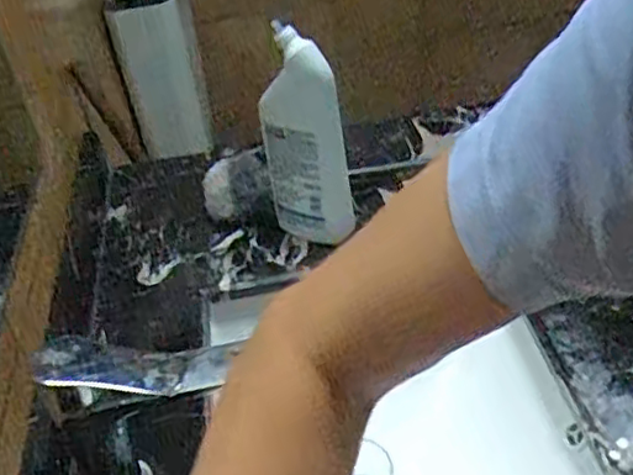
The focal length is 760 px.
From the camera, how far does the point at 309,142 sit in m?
0.727

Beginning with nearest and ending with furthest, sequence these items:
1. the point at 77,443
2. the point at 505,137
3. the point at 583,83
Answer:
the point at 583,83 → the point at 505,137 → the point at 77,443

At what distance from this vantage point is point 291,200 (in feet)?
2.524

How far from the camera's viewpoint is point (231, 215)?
2.655ft

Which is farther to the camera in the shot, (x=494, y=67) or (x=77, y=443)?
(x=494, y=67)

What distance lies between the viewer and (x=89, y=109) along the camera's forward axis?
87.3cm

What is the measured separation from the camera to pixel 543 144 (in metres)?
0.269

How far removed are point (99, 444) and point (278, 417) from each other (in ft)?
0.876

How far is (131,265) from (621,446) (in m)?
0.491

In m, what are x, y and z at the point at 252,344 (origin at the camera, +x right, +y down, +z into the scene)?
(-0.031, 0.052, 0.368)

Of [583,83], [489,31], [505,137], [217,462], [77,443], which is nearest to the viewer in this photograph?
[583,83]

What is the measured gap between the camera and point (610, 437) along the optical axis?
23.01 inches

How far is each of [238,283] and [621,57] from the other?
551mm

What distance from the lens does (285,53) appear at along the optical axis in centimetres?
69.2

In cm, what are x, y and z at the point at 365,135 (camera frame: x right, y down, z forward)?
(6.0, -12.4, 92.5)

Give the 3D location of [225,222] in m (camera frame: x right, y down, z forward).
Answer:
(-0.097, -0.016, 0.809)

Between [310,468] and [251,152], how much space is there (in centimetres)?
56.3

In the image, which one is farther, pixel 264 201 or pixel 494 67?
pixel 494 67

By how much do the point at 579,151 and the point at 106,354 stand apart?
13.63 inches

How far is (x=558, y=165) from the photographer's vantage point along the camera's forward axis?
0.871 feet

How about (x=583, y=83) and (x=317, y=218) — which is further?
(x=317, y=218)

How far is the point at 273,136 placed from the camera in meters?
0.744

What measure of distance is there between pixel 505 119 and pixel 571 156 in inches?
1.33
